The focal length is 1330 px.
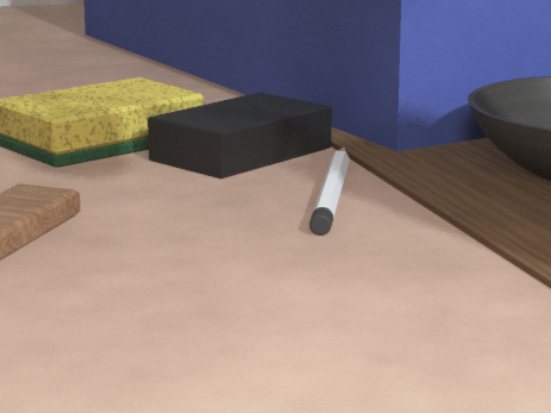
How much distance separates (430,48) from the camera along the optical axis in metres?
0.66

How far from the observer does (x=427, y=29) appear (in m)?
0.65

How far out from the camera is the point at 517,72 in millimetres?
690

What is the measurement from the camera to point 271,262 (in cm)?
51.2

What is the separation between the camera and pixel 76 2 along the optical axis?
1161 millimetres

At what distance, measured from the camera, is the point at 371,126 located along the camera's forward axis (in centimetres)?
67.9

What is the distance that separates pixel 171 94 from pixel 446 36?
0.14 meters

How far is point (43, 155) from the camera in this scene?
649mm

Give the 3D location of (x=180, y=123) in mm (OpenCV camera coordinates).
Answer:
(-46, -40, 637)

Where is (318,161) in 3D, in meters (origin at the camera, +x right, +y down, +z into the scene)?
(0.021, -0.022, 0.656)

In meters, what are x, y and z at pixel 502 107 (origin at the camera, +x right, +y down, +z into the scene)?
(0.112, -0.049, 0.649)

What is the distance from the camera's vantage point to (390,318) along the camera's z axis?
0.46m

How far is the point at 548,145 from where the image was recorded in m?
0.57
